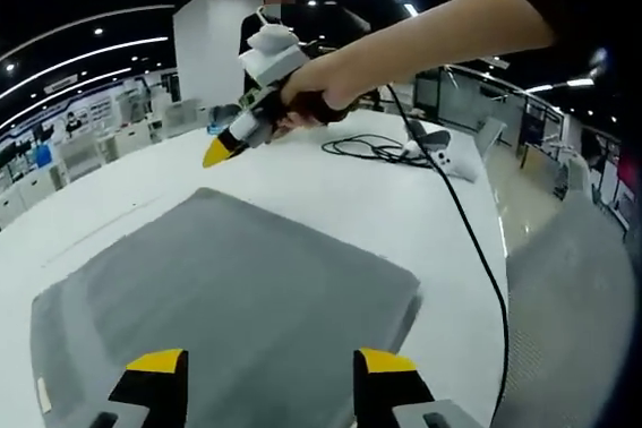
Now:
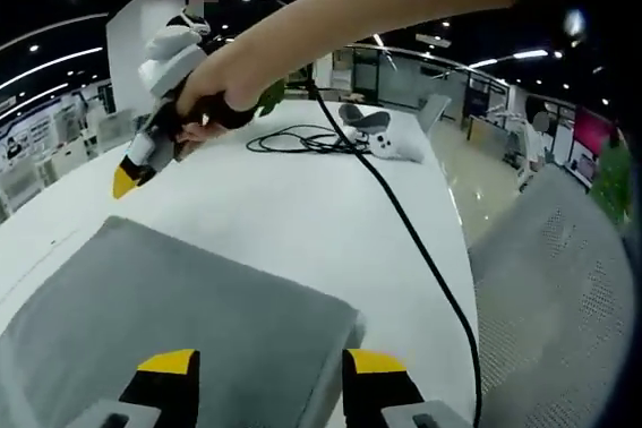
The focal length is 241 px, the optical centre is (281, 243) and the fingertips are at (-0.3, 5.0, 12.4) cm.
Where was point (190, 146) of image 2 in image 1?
[281, 132]
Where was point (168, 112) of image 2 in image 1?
[273, 99]
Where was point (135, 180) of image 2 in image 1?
[230, 152]
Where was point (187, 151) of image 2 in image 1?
[276, 136]
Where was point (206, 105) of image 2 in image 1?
[305, 100]
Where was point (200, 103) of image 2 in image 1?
[300, 97]
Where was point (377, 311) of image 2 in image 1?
[432, 293]
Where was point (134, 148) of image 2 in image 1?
[238, 124]
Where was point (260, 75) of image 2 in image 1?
[359, 82]
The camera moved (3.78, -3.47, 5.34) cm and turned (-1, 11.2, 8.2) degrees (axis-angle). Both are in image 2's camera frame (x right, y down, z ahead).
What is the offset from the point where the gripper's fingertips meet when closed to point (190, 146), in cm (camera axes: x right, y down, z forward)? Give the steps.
Match in image 1: (281, 132)
Lens distortion: too large to triangulate
Depth by eye ≈ 23.3 cm
Right of the camera ≈ -9.8 cm
Down from the camera ≈ -10.5 cm
From the fingertips = (right, down, depth) - fingertips = (-9.8, -10.5, 23.3) - (-0.3, 5.0, 12.4) = (-9.5, -15.5, 10.9) cm
Would the fingertips close on that exact spot? no
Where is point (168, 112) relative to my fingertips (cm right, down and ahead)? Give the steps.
Match in image 1: (273, 99)
Lens distortion: too large to triangulate
Depth by eye ≈ 18.3 cm
Right of the camera ≈ -10.6 cm
Down from the camera ≈ -12.3 cm
From the fingertips = (right, down, depth) - fingertips = (-10.6, -12.3, 18.3) - (-0.3, 5.0, 12.4) = (-10.3, -17.3, 5.9) cm
Would the fingertips close on that exact spot? no
